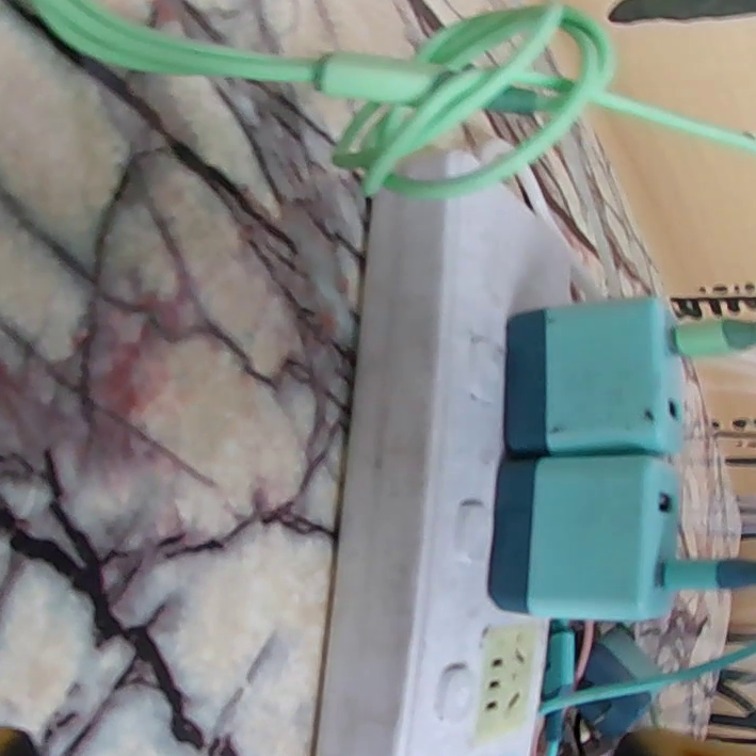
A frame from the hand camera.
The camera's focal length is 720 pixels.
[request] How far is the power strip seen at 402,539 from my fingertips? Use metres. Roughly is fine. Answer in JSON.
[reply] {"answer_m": 0.08}
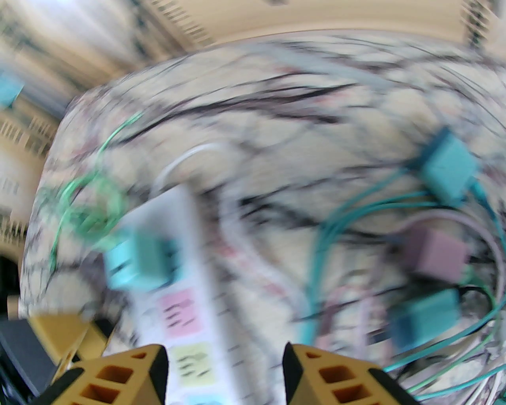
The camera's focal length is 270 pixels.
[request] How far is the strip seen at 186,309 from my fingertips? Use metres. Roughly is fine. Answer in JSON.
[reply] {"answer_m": 0.10}
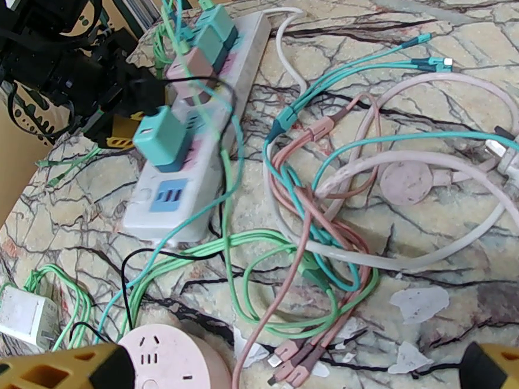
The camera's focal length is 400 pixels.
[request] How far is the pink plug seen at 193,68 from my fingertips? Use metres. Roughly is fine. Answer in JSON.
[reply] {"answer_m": 0.35}
